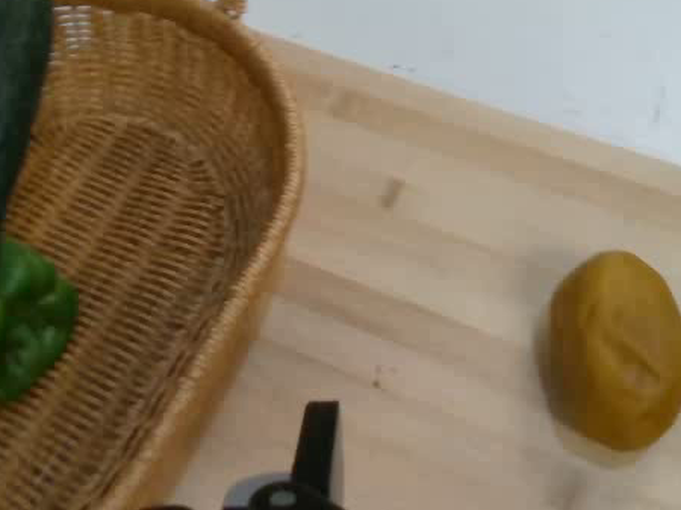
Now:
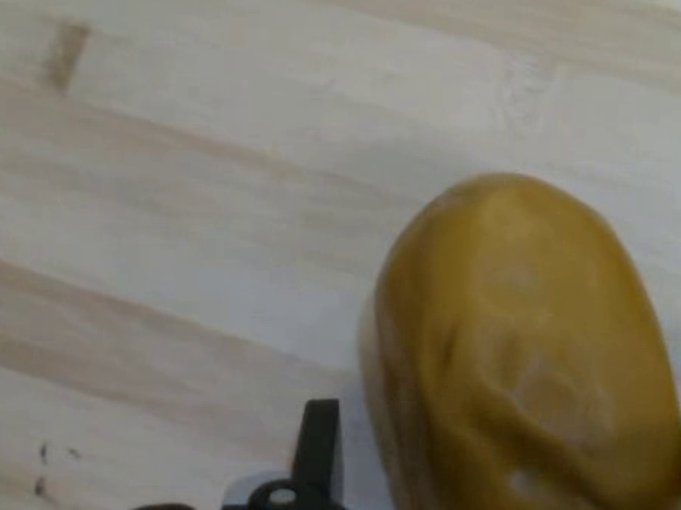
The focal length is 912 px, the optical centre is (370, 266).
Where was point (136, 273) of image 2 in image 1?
[424, 294]
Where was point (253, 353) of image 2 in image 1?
[481, 336]
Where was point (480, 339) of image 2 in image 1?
[604, 309]
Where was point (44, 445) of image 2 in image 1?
[378, 366]
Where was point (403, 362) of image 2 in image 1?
[568, 322]
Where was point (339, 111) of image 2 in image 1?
[526, 231]
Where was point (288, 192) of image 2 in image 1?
[499, 266]
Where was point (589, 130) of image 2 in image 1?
[651, 252]
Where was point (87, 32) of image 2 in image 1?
[402, 184]
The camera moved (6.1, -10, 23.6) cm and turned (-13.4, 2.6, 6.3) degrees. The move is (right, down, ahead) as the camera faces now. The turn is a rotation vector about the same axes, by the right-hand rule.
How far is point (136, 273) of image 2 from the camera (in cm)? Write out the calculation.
In image 1: (424, 294)
Lens distortion: small
With the camera's turn undone = (424, 294) rotated by (13.4, -2.6, -6.3) degrees = (374, 75)
Parallax in x = 374 - 136 = 238 px
Pixels from centre = 374 - 370 = 4 px
Depth = (focal length * move right - pixels from centre * move ahead) / parallax = (912 * 6.1 - 4 * 23.6) / 238 = (5563.2 - 94.4) / 238 = 5468.8 / 238 = 23.0 cm
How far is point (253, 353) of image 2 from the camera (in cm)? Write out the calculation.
In image 1: (481, 336)
Lens distortion: small
With the camera's turn undone = (481, 336) rotated by (13.4, -2.6, -6.3) degrees = (435, 111)
Parallax in y = 111 - 353 = -242 px
Pixels from centre = 111 - 266 = -155 px
Depth = (focal length * move down - pixels from centre * move ahead) / parallax = (912 * (-10) - (-155) * 23.6) / (-242) = (-9120 - (-3658)) / (-242) = -5462 / (-242) = 22.6 cm
